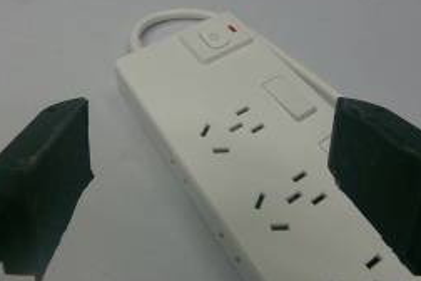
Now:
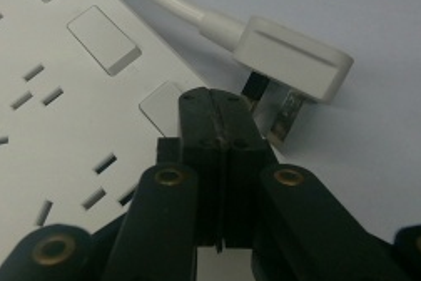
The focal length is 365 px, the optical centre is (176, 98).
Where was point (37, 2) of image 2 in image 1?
[290, 120]
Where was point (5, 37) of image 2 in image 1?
[271, 143]
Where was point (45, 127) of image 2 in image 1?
[318, 223]
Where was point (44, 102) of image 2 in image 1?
[313, 202]
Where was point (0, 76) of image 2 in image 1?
[273, 174]
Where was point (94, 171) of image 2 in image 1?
[366, 266]
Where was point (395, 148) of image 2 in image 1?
out of view
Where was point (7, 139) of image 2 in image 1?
[288, 226]
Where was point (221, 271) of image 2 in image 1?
out of view
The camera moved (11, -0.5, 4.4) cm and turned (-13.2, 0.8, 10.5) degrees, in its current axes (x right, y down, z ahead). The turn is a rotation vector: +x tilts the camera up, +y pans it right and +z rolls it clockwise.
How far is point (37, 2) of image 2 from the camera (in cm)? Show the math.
Same point in image 1: (290, 120)
Lens distortion: small
With the camera's turn undone = (290, 120) rotated by (13.2, -0.8, -10.5) degrees = (281, 15)
Parallax in x = 281 - 37 = 244 px
Pixels from centre = 281 - 176 = 105 px
Depth = (focal length × move right - pixels from centre × move ahead) / parallax = (365 × 11 - 105 × 4.4) / 244 = (4015 - 462) / 244 = 3553 / 244 = 14.6 cm
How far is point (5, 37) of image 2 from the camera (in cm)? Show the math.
Same point in image 1: (271, 143)
Lens distortion: small
With the camera's turn undone = (271, 143) rotated by (13.2, -0.8, -10.5) degrees = (265, 41)
Parallax in x = 265 - 5 = 260 px
Pixels from centre = 265 - 176 = 89 px
Depth = (focal length × move right - pixels from centre × move ahead) / parallax = (365 × 11 - 89 × 4.4) / 260 = (4015 - 391.6) / 260 = 3623.4 / 260 = 13.9 cm
